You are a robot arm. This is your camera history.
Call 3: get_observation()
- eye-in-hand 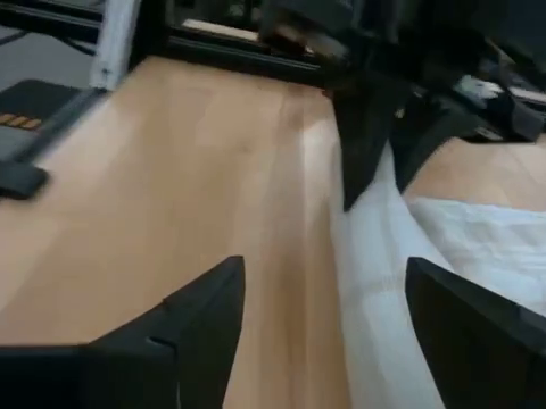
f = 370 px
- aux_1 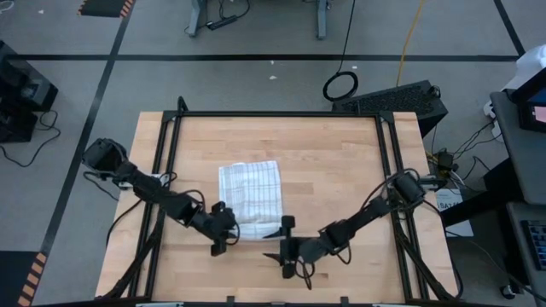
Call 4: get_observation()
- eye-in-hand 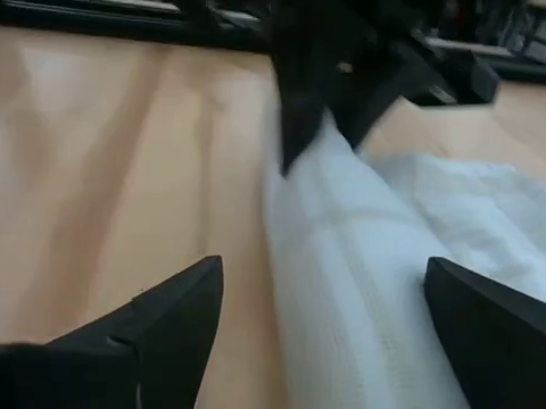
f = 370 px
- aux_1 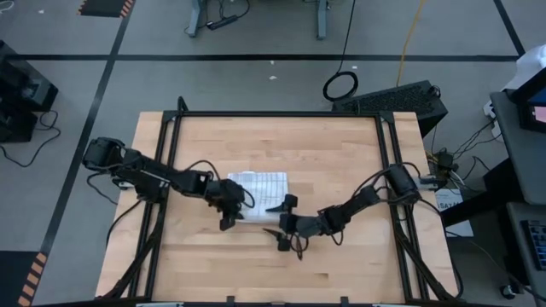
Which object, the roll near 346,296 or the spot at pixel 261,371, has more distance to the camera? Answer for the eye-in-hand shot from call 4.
The spot at pixel 261,371.

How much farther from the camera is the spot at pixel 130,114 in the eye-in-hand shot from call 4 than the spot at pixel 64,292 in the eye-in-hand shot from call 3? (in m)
0.095 meters.

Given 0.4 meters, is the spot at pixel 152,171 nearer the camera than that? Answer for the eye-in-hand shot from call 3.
Yes.

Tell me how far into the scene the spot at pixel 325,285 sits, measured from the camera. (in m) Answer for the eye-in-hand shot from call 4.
About 0.118 meters.

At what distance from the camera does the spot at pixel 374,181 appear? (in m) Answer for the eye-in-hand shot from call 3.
About 0.215 meters.

